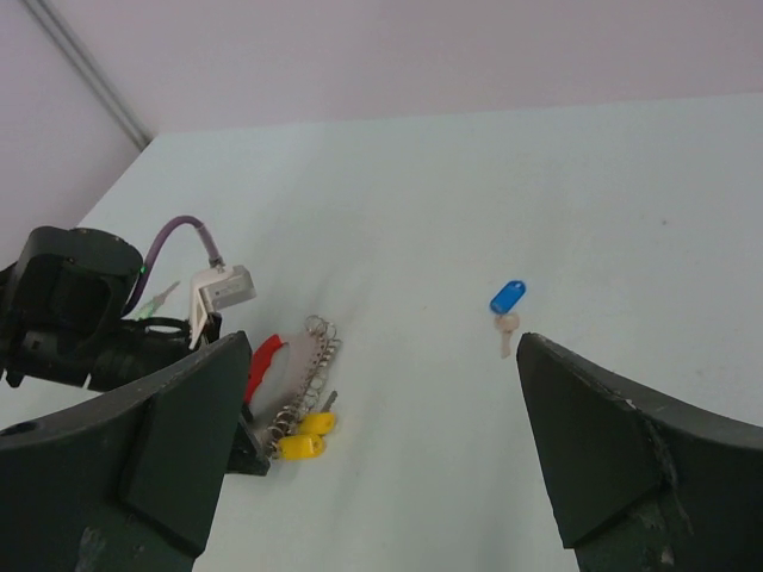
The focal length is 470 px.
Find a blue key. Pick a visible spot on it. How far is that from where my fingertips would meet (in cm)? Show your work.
Where the fingertips would meet: at (383, 341), depth ≈ 14.9 cm
Blue key: at (504, 300), depth ≈ 49.2 cm
Forward = object depth - fingertip depth = 49.2 - 14.9 = 34.3 cm
Right of the fingertips ≈ 12.5 cm
Down from the fingertips ≈ -0.4 cm
Total distance = √(forward² + right² + down²) = √(34.3² + 12.5² + (-0.4)²) = 36.5 cm
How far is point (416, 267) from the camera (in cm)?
55.9
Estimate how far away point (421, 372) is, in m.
0.47
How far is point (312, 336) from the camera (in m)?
0.54
